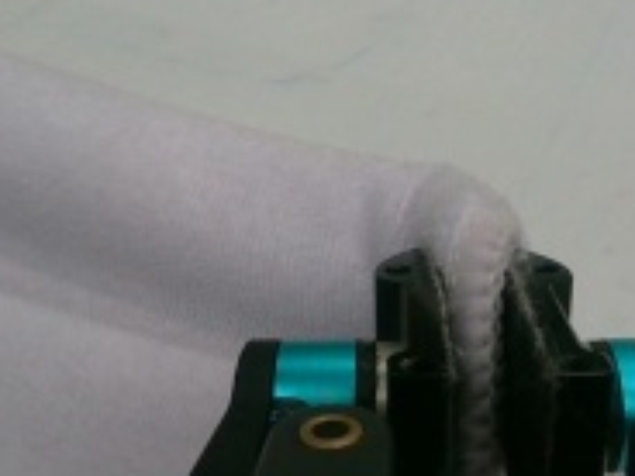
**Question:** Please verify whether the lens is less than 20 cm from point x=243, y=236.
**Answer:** Yep

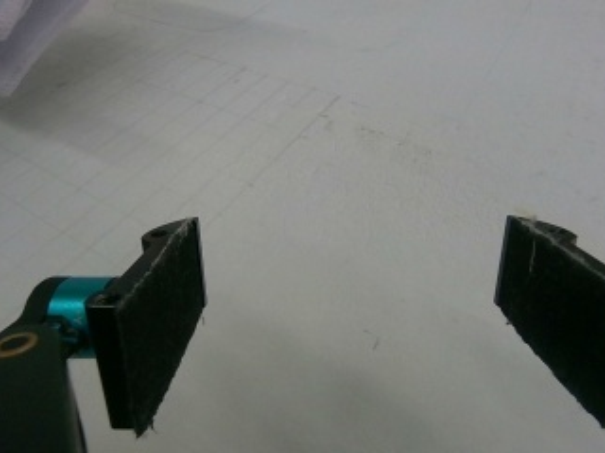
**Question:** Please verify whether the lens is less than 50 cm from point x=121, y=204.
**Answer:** Yep

